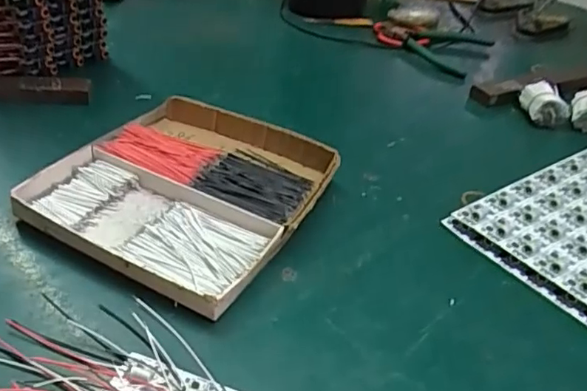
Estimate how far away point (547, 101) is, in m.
0.550
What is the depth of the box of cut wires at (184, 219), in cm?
45.1
